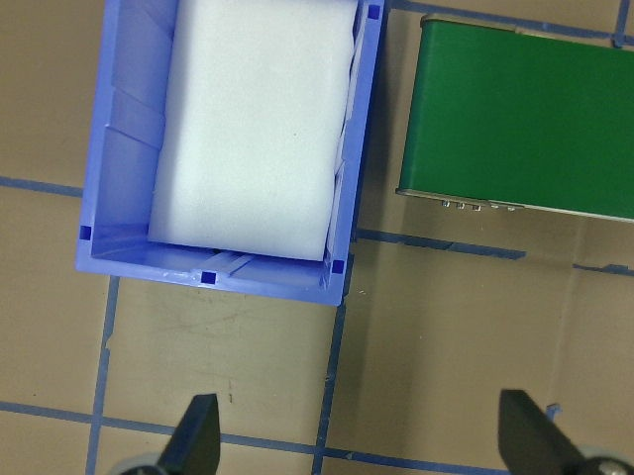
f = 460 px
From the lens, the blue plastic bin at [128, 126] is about 14.6 inches away.
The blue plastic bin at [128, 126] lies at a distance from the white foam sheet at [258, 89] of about 5.1 inches.
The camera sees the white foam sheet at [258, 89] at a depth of 17.4 inches.
